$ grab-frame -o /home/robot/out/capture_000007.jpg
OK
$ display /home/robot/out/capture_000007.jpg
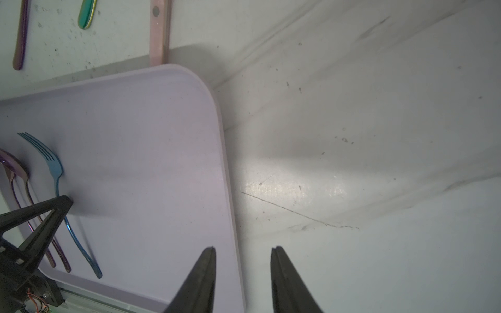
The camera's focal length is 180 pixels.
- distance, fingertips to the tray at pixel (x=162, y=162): 0.12m
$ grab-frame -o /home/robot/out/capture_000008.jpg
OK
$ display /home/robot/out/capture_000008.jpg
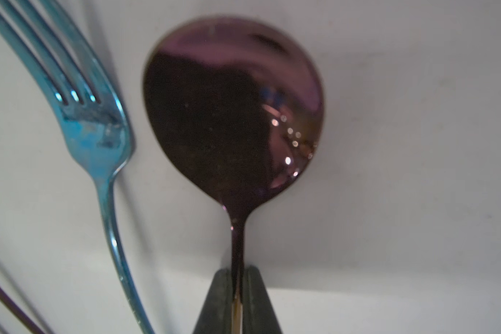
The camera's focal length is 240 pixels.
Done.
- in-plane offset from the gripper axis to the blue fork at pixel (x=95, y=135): 0.04m left, then 0.06m up
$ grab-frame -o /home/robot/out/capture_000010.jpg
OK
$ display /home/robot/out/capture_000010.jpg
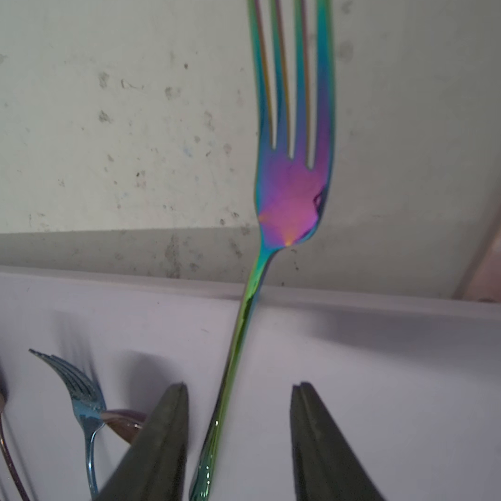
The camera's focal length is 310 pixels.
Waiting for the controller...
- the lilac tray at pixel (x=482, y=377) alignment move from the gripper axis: 0.08m right, then 0.00m up
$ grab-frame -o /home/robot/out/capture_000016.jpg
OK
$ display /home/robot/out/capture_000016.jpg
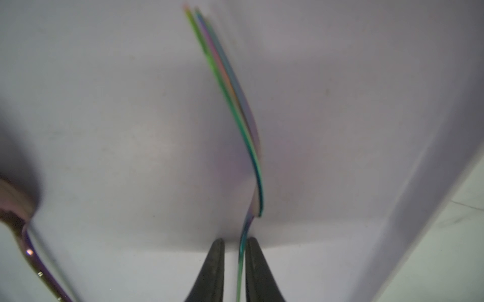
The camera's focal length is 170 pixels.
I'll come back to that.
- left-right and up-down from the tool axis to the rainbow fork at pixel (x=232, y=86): 0.00m left, then 0.08m up
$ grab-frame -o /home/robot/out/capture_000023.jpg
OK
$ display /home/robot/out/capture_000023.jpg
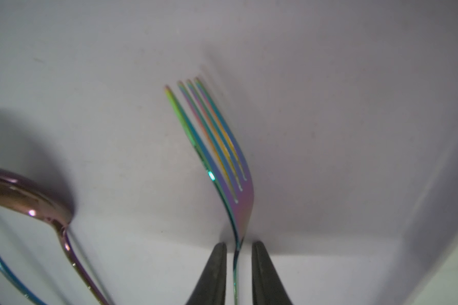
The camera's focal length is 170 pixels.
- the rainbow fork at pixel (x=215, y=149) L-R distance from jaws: 0.01m left
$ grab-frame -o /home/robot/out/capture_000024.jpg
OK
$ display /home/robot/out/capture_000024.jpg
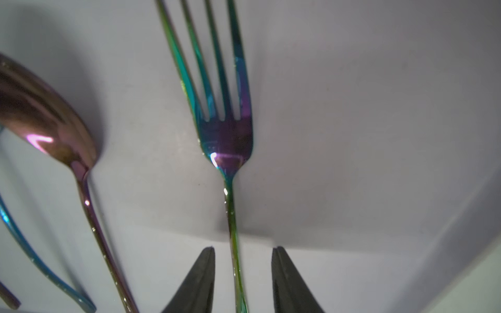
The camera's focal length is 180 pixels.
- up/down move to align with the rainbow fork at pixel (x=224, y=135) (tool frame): 0.06m up
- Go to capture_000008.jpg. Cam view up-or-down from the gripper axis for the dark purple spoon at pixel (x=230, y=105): up
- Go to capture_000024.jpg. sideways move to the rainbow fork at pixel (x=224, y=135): 0.01m left
